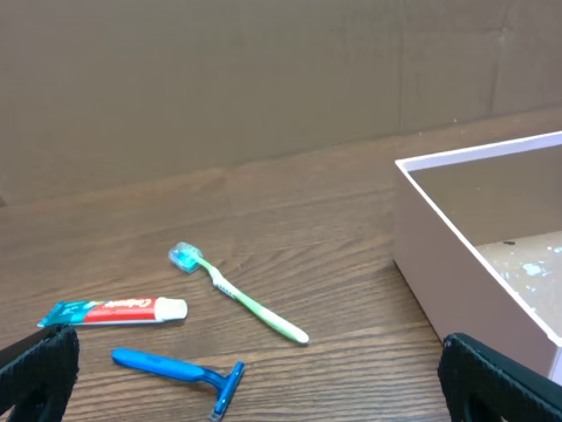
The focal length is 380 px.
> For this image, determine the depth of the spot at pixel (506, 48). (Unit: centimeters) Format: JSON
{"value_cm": 57.3}
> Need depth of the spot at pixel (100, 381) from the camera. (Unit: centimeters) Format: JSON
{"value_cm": 29.3}
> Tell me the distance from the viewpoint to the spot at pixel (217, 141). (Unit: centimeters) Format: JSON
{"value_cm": 59.8}
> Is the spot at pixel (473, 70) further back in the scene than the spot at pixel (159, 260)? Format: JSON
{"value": true}
